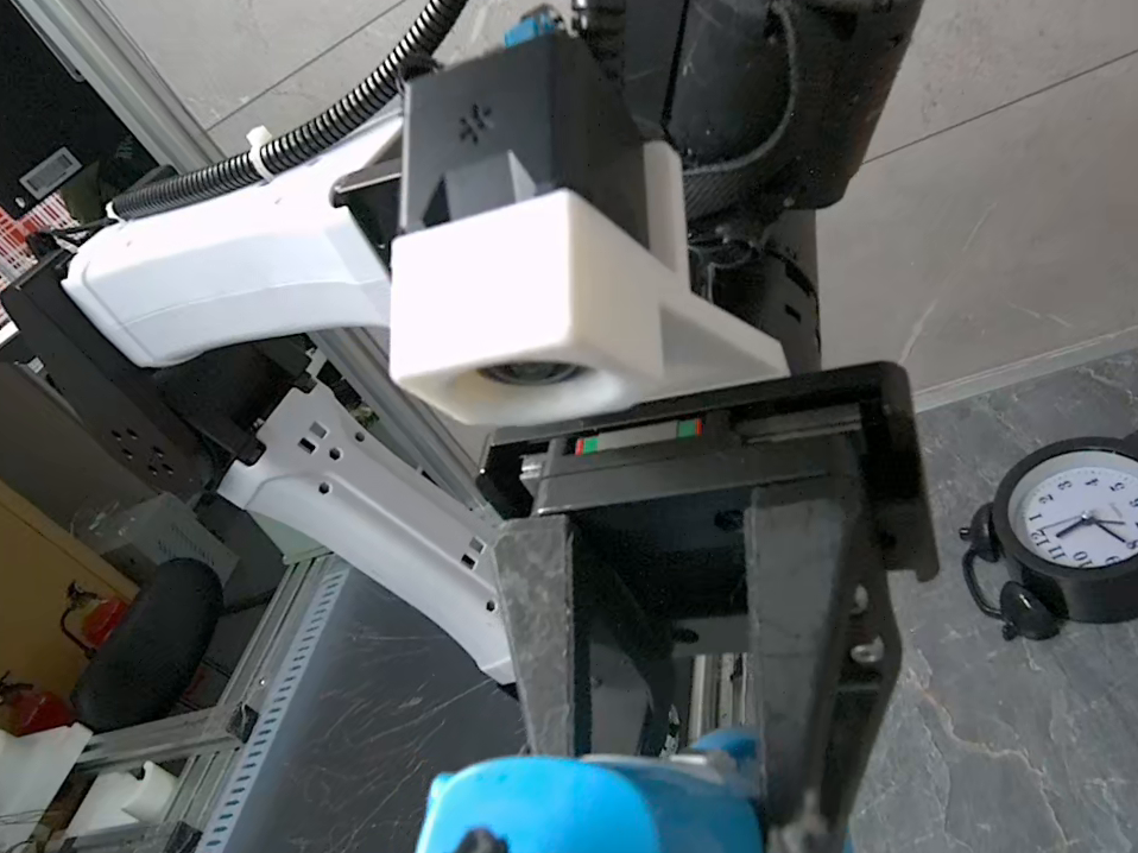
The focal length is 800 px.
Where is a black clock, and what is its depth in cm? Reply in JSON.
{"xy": [1095, 531], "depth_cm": 47.5}
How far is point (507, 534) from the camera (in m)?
0.17
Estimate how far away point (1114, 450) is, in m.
0.50
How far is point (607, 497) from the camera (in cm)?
17.0
